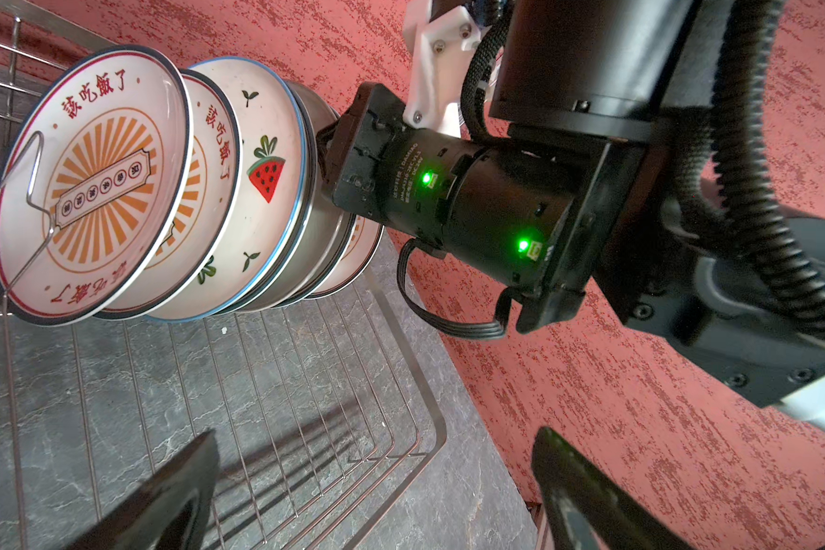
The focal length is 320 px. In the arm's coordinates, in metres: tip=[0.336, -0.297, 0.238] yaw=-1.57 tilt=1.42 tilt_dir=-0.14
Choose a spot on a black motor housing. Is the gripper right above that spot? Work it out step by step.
Black motor housing: pixel (415, 180)
Where the gripper would land: below the picture
Gap right in the picture ≈ -0.004 m
Gap up in the picture ≈ 0.112 m
Picture right, in the arm's axes = (cos(yaw), sin(yaw)) = (cos(-1.57), sin(-1.57)) = (0.001, -1.000)
Picture up, in the arm's axes = (-sin(yaw), cos(yaw)) = (1.000, 0.001)
Move = gap right · picture right + gap up · picture up = -0.004 · (0.001, -1.000) + 0.112 · (1.000, 0.001) = (0.112, 0.004) m
Target = tip + move = (0.336, -0.297) + (0.112, 0.004) = (0.448, -0.293) m
Length of the move = √(0.112² + 0.004²) = 0.112 m
Lined up (within 0.02 m)? 0.112 ≥ 0.02, so no
